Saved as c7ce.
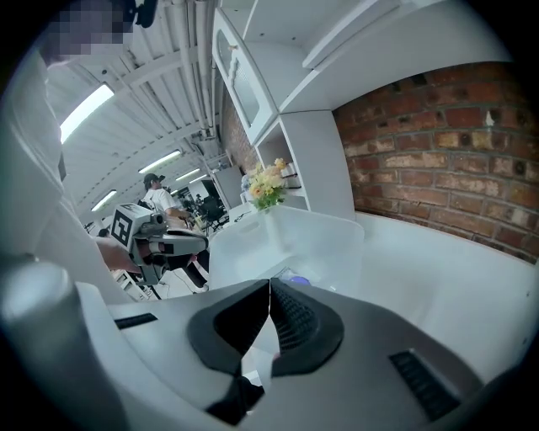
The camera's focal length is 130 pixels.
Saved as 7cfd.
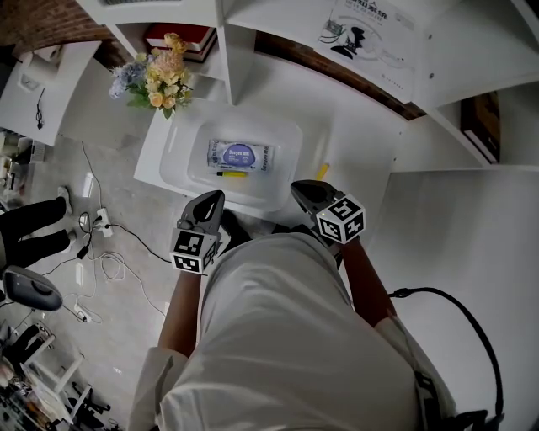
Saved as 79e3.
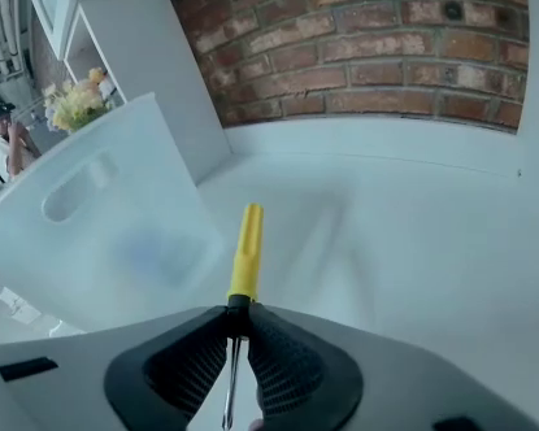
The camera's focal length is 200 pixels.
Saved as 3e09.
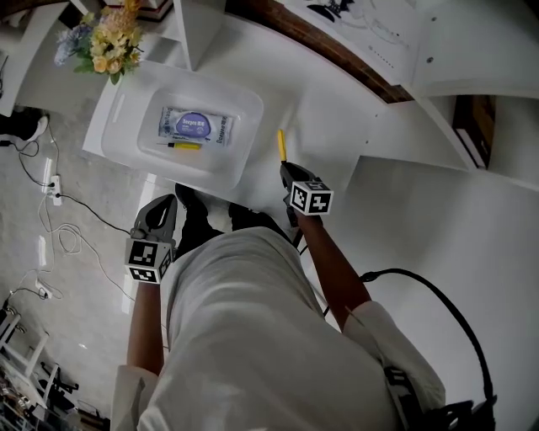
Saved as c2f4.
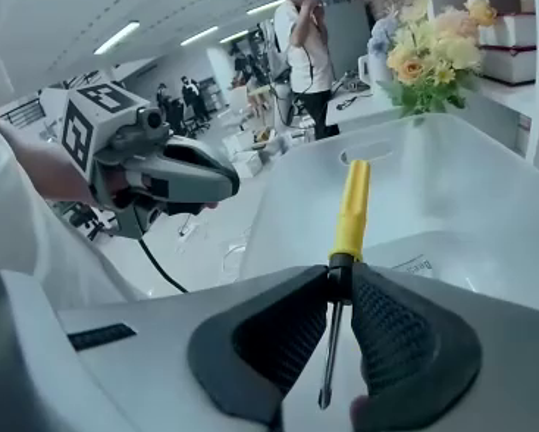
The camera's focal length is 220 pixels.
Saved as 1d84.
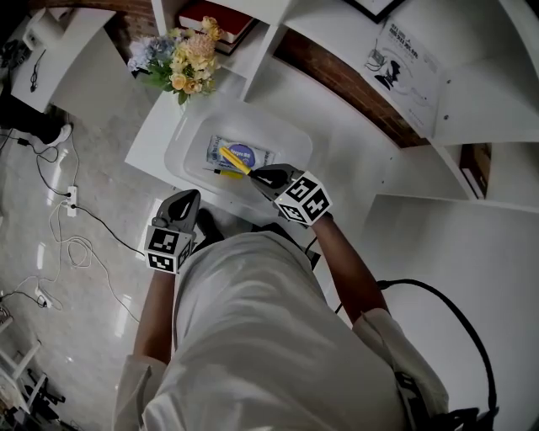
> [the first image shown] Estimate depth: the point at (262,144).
54.4 centimetres
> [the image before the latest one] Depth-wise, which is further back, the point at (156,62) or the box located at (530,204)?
The point at (156,62)
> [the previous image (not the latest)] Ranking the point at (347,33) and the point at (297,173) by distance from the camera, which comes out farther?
The point at (347,33)
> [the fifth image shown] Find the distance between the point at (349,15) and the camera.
154.6 centimetres
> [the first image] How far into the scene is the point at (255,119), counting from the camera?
39.8 centimetres
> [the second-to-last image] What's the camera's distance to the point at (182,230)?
243.1 centimetres
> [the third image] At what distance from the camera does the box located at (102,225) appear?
14.0 centimetres
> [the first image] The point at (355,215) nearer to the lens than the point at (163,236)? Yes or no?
No
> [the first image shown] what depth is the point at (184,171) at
357.3 centimetres
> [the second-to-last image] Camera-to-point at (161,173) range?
20.2 centimetres
